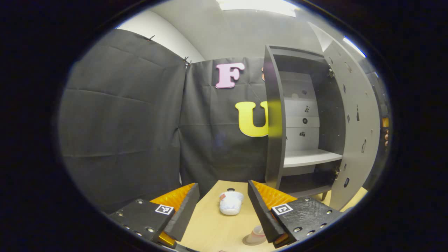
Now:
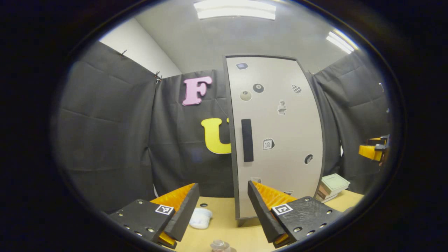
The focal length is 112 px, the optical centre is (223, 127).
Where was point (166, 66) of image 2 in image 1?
[191, 52]
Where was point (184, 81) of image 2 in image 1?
[217, 66]
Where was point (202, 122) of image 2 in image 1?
[236, 105]
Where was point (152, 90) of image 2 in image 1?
[183, 73]
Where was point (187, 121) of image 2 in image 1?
[221, 103]
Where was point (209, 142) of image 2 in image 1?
[242, 125]
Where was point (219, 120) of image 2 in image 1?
[253, 104]
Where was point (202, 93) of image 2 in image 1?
[235, 77]
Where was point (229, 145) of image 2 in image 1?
[262, 129]
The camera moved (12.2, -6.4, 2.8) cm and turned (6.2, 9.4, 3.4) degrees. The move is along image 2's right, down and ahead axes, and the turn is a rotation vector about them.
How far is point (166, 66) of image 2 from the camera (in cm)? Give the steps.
In image 1: (191, 52)
Lens distortion: too large to triangulate
Depth ≈ 168.7 cm
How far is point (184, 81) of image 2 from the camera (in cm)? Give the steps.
In image 1: (217, 66)
Lens distortion: too large to triangulate
Depth ≈ 102.0 cm
